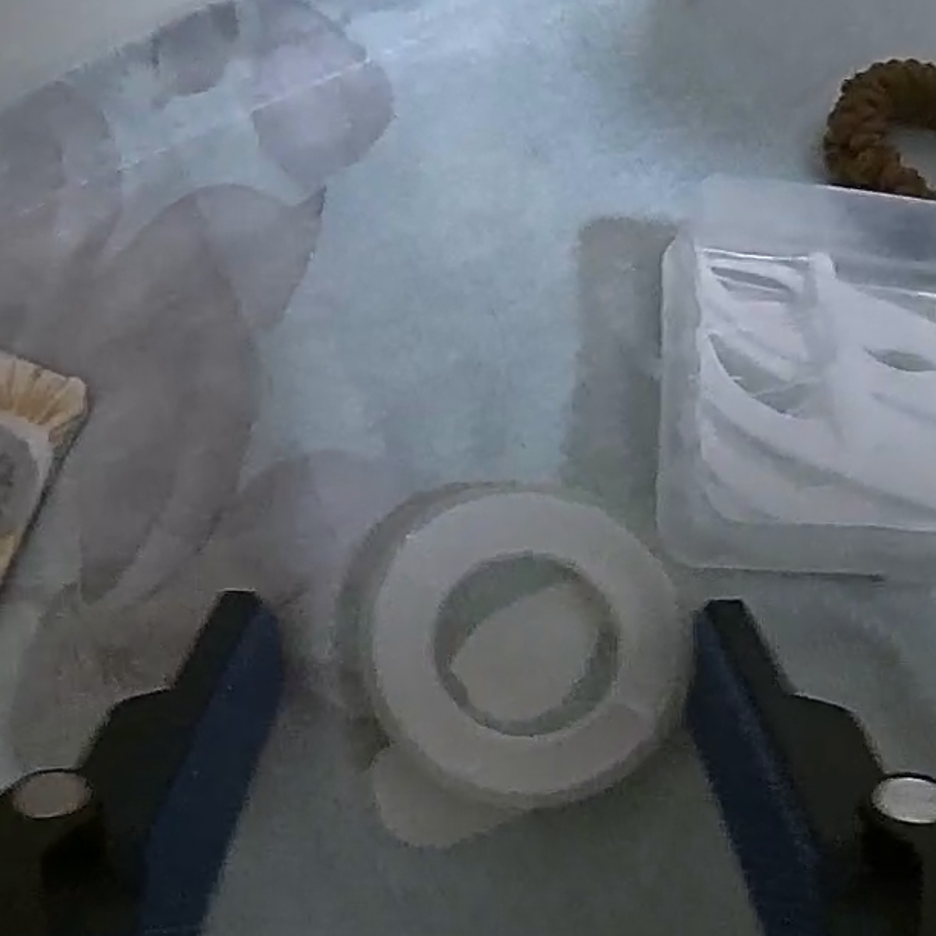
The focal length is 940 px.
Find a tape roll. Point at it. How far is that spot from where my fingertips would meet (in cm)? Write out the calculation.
Where the fingertips would meet: at (477, 668), depth ≈ 13.1 cm
Tape roll: at (530, 771), depth ≈ 12.2 cm
Forward = object depth - fingertip depth = 12.2 - 13.1 = -0.9 cm
Right of the fingertips ≈ 0.7 cm
Down from the fingertips ≈ 1.3 cm
Total distance = √(forward² + right² + down²) = √((-0.9)² + 0.7² + 1.3²) = 1.7 cm
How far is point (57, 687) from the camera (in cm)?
13.2
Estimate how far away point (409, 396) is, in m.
0.148
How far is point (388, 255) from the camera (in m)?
0.157
